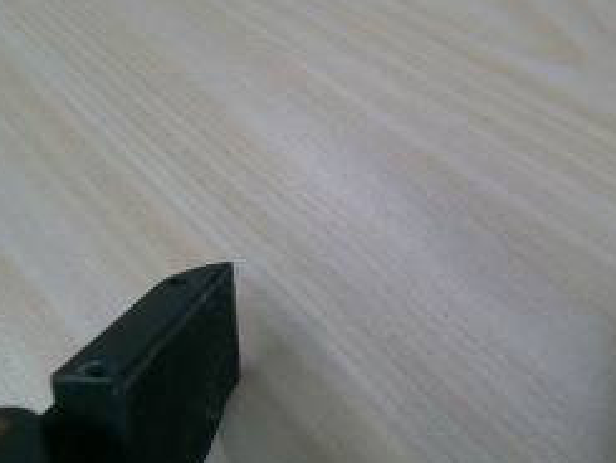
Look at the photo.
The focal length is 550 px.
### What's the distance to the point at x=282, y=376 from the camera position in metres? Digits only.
0.105

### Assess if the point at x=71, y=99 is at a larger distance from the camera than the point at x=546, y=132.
yes

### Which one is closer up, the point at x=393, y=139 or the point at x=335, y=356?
point at x=335, y=356

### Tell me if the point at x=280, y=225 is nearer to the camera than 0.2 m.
yes

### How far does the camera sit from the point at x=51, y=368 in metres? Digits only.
0.112

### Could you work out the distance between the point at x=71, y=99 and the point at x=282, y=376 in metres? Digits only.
0.093

